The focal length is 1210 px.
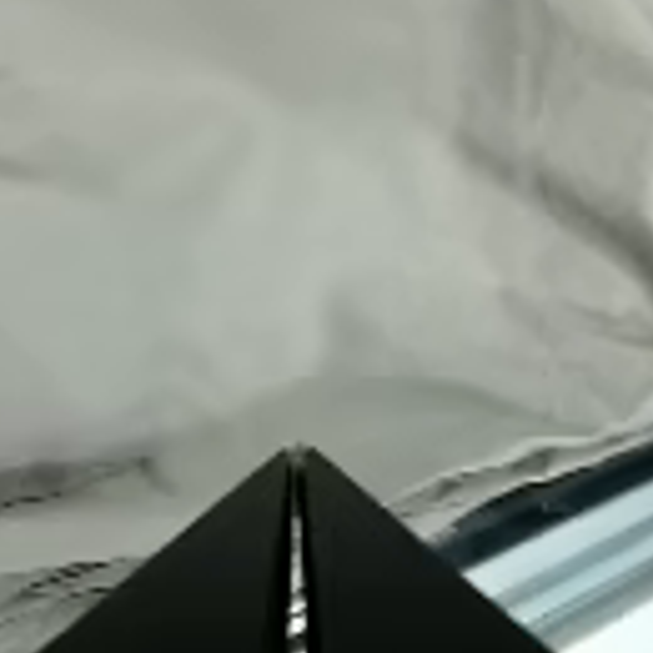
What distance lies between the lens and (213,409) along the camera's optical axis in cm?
38.8

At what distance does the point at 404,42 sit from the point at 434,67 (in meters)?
0.015

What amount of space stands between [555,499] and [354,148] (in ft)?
0.535

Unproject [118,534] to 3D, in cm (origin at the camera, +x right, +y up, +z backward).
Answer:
(-6.5, -6.5, -37.3)

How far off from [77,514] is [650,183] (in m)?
0.257

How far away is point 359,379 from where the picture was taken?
1.364ft

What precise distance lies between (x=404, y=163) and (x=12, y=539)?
18.1 centimetres

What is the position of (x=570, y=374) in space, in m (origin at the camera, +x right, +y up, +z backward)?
(0.092, -0.018, -0.464)

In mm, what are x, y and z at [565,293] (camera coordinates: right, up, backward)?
(90, 12, -460)

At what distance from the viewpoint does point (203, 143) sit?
38.0 centimetres

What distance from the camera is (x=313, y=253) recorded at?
403 mm

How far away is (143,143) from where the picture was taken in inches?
14.53

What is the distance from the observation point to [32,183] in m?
0.353

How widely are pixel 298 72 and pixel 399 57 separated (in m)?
0.040

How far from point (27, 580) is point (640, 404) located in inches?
9.92

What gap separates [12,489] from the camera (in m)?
0.356

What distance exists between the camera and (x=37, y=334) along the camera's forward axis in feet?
1.169

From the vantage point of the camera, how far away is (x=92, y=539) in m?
0.369
